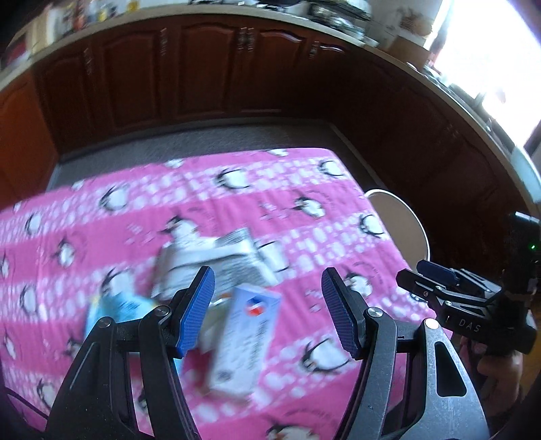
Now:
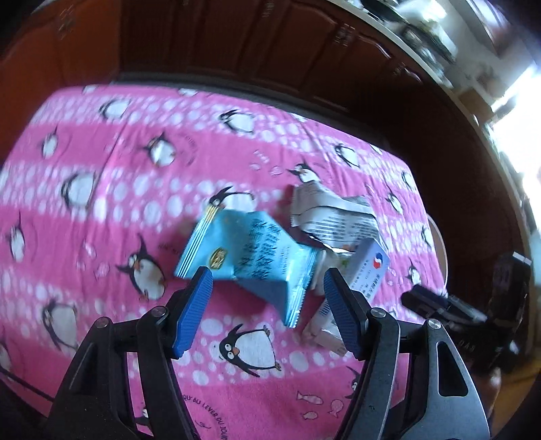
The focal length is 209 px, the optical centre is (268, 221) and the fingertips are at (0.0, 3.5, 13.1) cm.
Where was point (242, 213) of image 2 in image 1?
[112, 297]
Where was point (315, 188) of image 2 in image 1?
[173, 248]
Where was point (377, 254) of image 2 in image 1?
[253, 300]
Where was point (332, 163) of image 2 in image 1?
[212, 199]
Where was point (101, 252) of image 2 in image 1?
[53, 344]
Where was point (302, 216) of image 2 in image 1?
[163, 282]
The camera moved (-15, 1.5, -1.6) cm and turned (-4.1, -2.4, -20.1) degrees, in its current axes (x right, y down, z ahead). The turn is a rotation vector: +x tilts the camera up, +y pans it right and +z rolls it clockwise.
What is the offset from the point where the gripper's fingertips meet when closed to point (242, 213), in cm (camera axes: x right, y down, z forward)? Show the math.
In image 1: (112, 297)
Lens distortion: too large to triangulate
Estimated depth: about 19.1 cm
Right of the camera = (x - centre x) * depth / focal length = (242 - 268) * 19.1 / 209 = -2.4 cm
Down from the camera = (y - centre y) * depth / focal length = (213 - 221) * 19.1 / 209 = -0.7 cm
Offset = (right, down, depth) - fingertips = (-2.4, -0.7, 19.1) - (0.0, 3.5, 13.1) = (-2.4, -4.2, 6.0) cm
Would closing now pinch that exact spot? no
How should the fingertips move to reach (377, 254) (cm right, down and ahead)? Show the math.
In image 1: (253, 300)
Lens distortion: too large to triangulate
Estimated depth: about 20.4 cm
Right of the camera: about 12.0 cm
Down from the camera: about 3.6 cm
Offset = (right, down, depth) - fingertips = (12.0, 3.6, 20.4) - (0.0, 3.5, 13.1) = (12.0, 0.1, 7.3) cm
Would closing now pinch that exact spot? no
